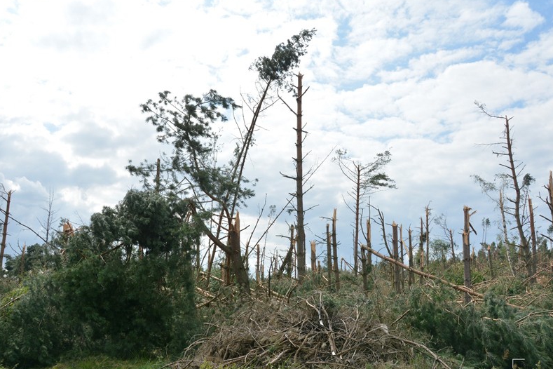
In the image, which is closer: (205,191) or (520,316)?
(520,316)

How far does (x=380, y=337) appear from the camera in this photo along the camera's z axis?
28.6 ft

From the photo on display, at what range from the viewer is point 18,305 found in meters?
12.3

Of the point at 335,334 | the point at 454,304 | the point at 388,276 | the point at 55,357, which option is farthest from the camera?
the point at 388,276

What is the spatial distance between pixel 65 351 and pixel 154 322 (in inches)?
92.4

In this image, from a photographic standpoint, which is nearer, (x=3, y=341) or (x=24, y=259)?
(x=3, y=341)

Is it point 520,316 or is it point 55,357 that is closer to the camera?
point 520,316

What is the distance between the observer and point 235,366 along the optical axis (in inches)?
303

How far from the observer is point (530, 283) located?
49.4ft

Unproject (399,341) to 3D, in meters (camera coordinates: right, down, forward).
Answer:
(1.98, 2.52, 8.81)

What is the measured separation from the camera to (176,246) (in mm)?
12222

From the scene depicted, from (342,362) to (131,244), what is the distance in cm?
605

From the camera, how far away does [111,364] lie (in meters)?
11.2

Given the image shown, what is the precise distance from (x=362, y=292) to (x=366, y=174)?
32.2ft

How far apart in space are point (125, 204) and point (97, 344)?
324 centimetres

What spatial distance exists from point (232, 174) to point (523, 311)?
7.42 meters

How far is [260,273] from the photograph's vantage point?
50.0ft

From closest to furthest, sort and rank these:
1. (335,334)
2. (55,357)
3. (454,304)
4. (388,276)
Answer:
(335,334) < (454,304) < (55,357) < (388,276)

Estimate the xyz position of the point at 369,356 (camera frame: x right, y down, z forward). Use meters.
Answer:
(1.42, 2.62, 8.37)

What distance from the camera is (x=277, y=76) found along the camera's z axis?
52.8 ft

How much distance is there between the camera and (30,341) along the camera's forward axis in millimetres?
11948

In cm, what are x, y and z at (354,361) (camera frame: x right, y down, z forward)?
(116, 263, 813)

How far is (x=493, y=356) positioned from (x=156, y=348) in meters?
6.78
